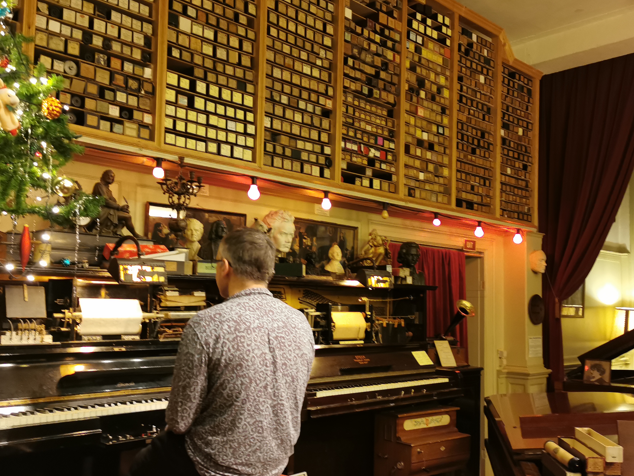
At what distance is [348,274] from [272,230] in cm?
103

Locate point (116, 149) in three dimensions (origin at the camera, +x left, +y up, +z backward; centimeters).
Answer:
(116, 51, -362)

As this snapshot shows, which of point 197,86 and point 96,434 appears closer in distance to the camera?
point 96,434

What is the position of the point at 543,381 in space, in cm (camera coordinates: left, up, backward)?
(-254, -161, -711)

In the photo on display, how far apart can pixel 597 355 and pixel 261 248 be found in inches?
134

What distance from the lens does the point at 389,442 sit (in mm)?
4386

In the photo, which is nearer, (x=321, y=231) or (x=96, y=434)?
(x=96, y=434)

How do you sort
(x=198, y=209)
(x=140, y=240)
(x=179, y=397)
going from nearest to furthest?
(x=179, y=397) → (x=140, y=240) → (x=198, y=209)

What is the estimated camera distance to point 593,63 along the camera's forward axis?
710 cm

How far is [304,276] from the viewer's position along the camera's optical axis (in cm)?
443

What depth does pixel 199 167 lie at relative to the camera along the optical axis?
4.09 metres

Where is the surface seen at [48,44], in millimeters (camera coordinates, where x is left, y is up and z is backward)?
(1450, 1047, -3393)

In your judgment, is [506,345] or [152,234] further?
[506,345]

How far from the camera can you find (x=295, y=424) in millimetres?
2205

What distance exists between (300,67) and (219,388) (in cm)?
324

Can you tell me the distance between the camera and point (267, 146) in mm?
4458

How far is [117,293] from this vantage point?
348cm

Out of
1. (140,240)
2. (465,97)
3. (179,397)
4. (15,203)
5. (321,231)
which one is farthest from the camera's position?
(465,97)

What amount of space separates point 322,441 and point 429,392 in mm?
847

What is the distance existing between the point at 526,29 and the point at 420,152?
233 centimetres

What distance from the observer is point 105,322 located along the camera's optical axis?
10.5 feet

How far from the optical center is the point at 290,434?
7.12 feet

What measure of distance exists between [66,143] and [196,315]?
4.16ft
